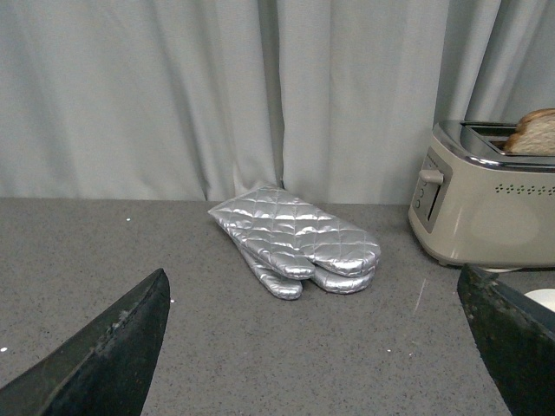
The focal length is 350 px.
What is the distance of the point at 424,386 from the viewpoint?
14.50 inches

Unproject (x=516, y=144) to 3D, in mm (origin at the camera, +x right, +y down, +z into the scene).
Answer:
(323, -93, 463)

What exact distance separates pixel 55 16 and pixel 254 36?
0.299 meters

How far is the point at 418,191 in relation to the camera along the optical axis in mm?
570

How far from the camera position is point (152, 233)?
59.4cm

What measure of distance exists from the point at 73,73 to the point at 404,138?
22.37 inches

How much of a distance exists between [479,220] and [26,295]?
627 mm

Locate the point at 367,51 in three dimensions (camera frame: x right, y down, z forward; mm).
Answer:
(143, -256, 546)

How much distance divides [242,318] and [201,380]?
0.309 feet

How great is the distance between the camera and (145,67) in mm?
547

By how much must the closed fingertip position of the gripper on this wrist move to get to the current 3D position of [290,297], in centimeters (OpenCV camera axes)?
(0.8, 9.6, 36.5)

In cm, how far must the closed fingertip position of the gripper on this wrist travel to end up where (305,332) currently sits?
35.0

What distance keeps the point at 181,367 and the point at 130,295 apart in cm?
34.1

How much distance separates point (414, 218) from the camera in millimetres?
586

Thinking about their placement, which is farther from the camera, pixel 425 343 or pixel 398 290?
pixel 398 290

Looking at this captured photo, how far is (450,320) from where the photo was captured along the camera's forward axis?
1.467 ft

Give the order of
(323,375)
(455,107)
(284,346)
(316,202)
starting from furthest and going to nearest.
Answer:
(316,202), (455,107), (284,346), (323,375)

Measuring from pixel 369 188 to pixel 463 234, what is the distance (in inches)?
8.81

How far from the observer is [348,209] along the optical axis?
67.7 cm

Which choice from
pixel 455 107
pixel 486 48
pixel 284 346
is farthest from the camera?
pixel 455 107

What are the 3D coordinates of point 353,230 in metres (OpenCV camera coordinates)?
(0.117, 0.026, 0.530)

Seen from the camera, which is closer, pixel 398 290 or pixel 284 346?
pixel 284 346

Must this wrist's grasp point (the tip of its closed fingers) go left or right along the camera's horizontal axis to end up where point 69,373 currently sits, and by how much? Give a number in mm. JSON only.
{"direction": "left", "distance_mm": 47}

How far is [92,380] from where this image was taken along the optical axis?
0.064 metres

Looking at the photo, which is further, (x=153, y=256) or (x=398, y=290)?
(x=153, y=256)

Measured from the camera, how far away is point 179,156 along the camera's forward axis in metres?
0.635

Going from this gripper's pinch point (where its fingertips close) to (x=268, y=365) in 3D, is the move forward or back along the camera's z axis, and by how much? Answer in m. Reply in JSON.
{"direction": "forward", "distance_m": 0.285}
